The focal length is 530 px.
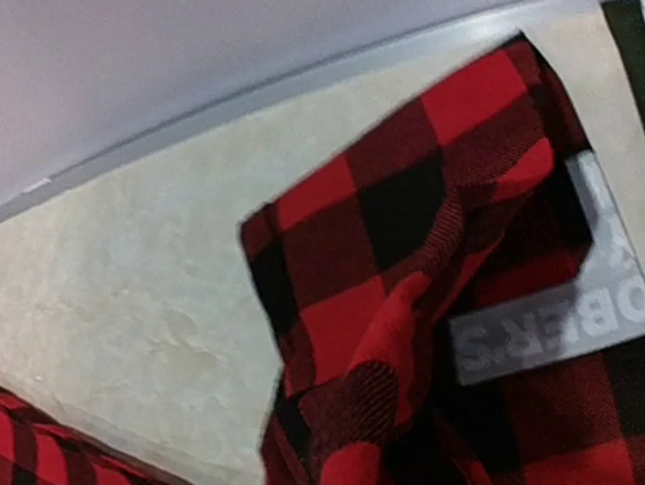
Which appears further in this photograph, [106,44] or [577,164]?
[106,44]

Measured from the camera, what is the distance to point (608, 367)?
16.0 cm

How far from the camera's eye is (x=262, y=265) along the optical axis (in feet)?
0.818

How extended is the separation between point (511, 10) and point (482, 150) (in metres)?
0.076

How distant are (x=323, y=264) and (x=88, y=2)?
166mm

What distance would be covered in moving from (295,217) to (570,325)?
0.427 ft

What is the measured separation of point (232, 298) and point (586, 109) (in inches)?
7.20

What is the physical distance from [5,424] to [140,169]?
9.14 inches

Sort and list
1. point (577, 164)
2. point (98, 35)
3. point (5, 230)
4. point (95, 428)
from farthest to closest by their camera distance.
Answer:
point (5, 230) → point (95, 428) → point (98, 35) → point (577, 164)

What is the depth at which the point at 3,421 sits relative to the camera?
1.150 ft

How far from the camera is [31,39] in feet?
0.786

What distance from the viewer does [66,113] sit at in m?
0.314

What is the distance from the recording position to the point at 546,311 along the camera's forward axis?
0.178 m

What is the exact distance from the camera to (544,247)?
183 mm

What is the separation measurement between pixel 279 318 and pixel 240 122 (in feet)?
0.372

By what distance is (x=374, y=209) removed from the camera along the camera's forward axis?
22.2cm

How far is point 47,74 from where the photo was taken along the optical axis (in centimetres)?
27.2

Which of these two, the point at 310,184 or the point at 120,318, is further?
the point at 120,318

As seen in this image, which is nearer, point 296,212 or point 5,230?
point 296,212

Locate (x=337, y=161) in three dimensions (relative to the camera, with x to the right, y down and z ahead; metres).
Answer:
(0.007, -0.037, 0.240)

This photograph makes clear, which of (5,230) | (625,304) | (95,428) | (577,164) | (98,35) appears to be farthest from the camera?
(5,230)

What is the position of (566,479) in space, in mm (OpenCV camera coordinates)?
(84, 82, 158)

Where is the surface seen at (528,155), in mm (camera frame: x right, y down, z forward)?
(76, -32, 184)
